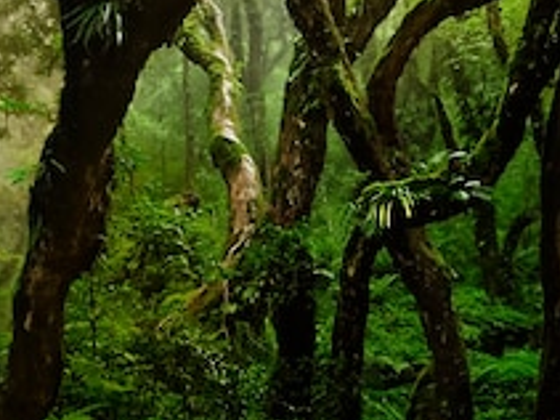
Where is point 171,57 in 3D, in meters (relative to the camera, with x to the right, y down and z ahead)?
(-2.39, -3.35, 21.04)

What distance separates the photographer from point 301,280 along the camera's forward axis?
7.45 metres

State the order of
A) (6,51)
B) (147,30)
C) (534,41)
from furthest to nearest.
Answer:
(6,51), (534,41), (147,30)

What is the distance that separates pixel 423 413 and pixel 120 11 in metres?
3.80

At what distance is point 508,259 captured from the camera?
1284 cm

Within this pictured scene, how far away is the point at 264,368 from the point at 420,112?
29.4ft

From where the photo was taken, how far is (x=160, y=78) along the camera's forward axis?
67.5 ft

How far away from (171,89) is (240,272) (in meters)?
12.1

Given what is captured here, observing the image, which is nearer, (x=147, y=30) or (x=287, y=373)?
(x=147, y=30)

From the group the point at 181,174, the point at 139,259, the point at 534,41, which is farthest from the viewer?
the point at 181,174

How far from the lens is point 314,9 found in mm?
7182

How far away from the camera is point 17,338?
5.80m

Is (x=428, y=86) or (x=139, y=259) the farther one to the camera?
(x=428, y=86)

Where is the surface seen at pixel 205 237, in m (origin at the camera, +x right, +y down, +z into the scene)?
(-0.64, 0.23, 8.37)

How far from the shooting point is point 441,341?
700 cm

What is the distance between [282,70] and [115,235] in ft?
56.3

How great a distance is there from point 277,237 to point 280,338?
1.00 meters

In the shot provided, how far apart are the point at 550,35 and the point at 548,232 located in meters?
1.37

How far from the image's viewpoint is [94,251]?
228 inches

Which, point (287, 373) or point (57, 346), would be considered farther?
point (287, 373)

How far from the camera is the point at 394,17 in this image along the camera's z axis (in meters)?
20.2

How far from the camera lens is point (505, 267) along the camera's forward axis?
12.7 metres

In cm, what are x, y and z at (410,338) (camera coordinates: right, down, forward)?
(138, 137, 1083)
